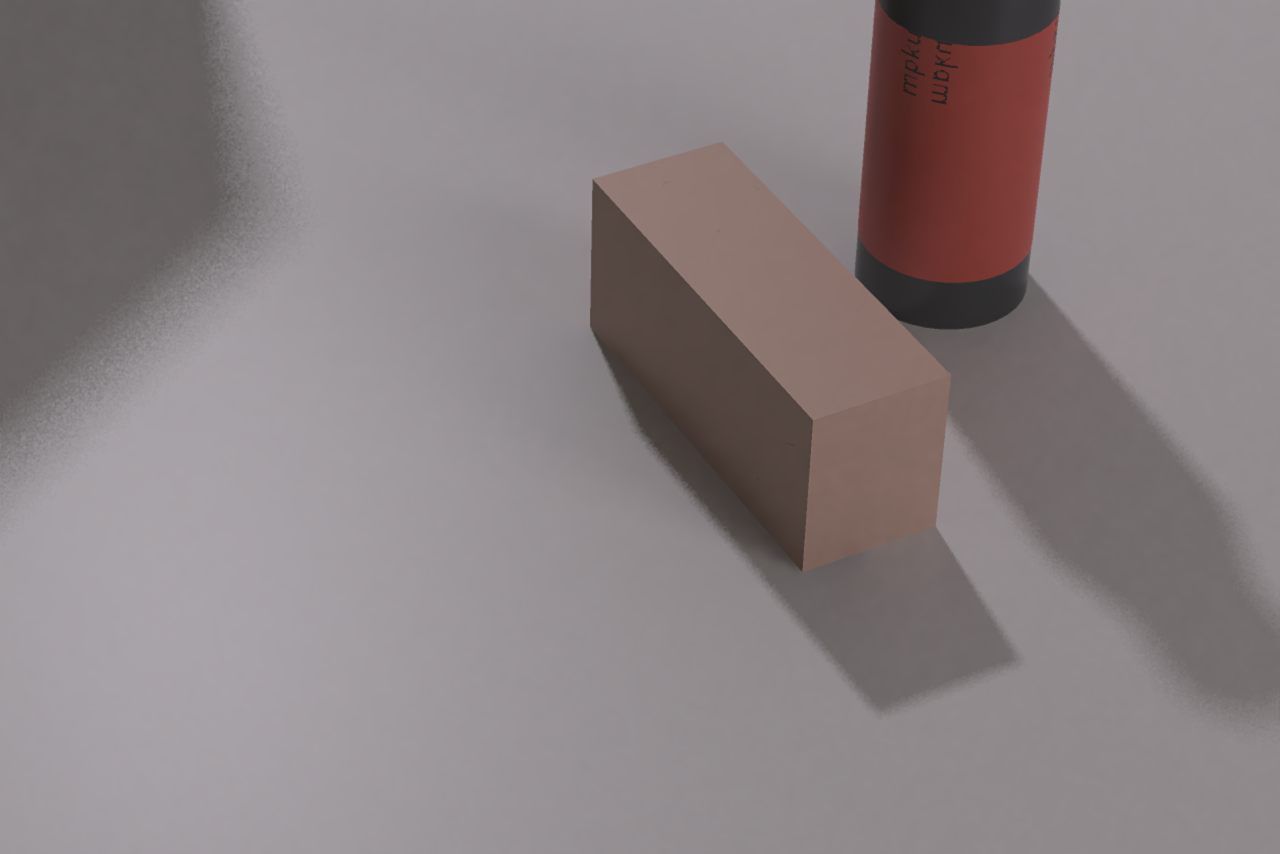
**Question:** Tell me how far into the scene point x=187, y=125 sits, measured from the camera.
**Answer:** 93.1 cm.

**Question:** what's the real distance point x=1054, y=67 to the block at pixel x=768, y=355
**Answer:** 22.1 cm.

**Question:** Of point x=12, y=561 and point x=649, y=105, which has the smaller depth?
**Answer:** Point x=12, y=561.

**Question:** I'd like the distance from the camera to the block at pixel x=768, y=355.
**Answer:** 78.1 cm.

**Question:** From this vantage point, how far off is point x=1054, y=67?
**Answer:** 96.4 cm.

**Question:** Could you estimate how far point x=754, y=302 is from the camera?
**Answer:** 79.7 cm.

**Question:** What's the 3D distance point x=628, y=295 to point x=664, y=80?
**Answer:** 13.5 cm.

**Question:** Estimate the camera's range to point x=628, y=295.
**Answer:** 83.6 cm.

